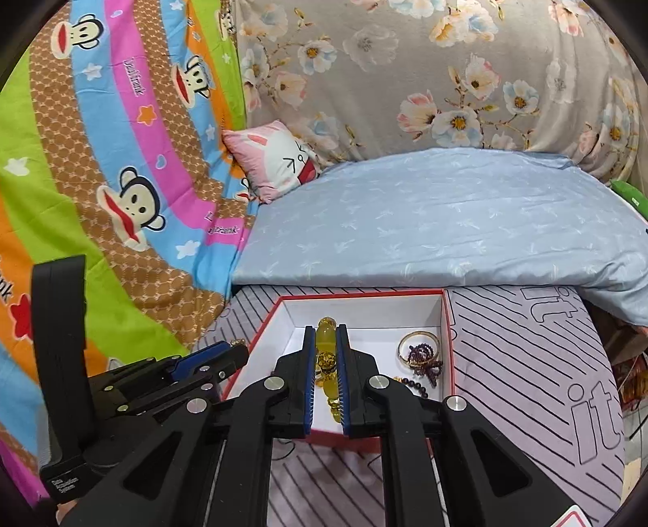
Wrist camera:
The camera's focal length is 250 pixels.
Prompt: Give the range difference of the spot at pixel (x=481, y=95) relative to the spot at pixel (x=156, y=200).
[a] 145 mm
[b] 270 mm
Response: [a] 145 mm

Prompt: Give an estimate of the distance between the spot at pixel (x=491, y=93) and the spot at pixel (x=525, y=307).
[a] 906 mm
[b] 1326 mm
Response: [a] 906 mm

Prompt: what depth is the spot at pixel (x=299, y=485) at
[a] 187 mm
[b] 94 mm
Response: [a] 187 mm

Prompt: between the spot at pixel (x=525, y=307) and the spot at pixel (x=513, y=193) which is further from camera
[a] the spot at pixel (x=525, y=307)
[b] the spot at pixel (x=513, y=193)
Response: [b] the spot at pixel (x=513, y=193)

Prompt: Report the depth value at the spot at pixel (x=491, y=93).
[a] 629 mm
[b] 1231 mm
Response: [a] 629 mm

